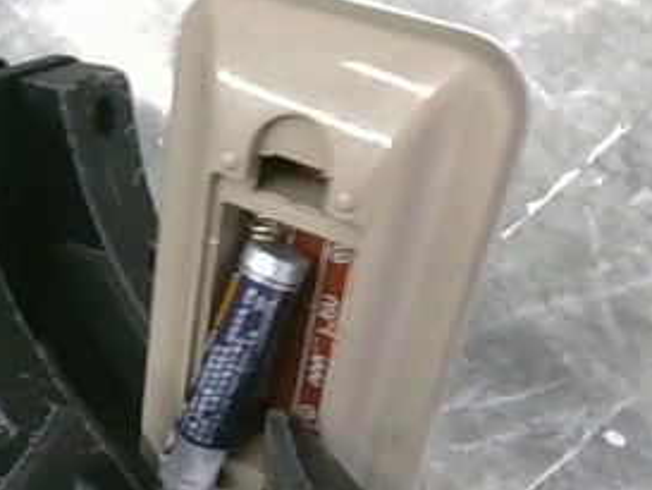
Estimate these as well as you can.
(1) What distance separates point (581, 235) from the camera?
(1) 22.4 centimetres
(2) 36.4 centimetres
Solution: 2
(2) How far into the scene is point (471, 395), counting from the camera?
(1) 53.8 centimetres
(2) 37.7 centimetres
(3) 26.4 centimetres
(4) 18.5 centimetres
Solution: 2
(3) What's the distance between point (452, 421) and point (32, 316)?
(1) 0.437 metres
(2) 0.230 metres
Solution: 2
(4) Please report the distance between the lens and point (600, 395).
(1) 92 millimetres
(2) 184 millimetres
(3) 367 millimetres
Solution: 3
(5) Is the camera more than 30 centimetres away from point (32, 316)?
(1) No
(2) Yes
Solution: 1
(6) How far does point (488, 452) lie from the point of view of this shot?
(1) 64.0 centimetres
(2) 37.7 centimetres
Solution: 2
